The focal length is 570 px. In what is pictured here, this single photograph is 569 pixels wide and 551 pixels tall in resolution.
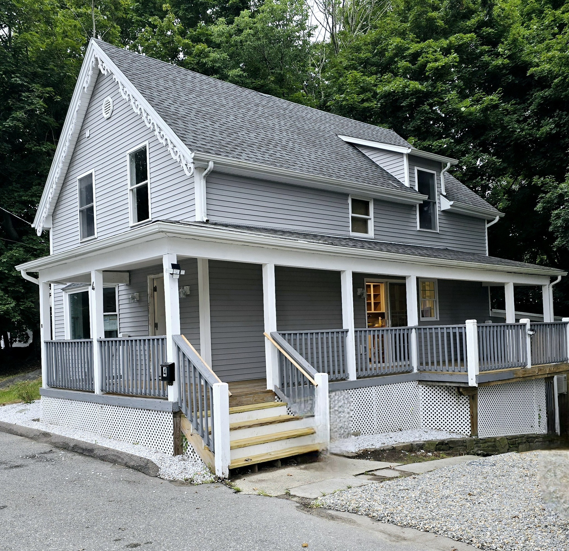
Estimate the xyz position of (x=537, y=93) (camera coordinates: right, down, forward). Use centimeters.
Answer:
(951, -682, 2186)

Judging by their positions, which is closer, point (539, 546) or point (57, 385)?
point (539, 546)

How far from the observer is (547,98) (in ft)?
70.9

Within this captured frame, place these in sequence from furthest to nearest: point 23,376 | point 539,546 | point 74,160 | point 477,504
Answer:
point 23,376
point 74,160
point 477,504
point 539,546

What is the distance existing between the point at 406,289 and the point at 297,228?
111 inches

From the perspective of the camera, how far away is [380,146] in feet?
53.9

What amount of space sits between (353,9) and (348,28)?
1036mm

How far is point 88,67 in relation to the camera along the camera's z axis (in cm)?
1377

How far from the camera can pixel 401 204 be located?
15.8 m

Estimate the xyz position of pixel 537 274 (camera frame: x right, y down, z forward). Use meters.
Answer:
(6.76, -0.02, 15.47)

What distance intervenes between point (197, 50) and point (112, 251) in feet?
65.1

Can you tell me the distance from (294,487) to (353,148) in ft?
39.1

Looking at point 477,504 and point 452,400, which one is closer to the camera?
point 477,504

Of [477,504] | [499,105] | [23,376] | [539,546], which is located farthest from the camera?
[499,105]

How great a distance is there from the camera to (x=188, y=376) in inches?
323

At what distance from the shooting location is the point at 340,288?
45.9 feet

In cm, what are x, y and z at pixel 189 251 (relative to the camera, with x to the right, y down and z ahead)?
(-148, -37, 888)

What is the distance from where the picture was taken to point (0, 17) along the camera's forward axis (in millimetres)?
21882

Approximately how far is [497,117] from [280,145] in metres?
12.5

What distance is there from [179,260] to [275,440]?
4.76 meters

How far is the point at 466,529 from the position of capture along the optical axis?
5.32 meters

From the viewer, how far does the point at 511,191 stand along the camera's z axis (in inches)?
947

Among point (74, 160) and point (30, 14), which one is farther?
point (30, 14)
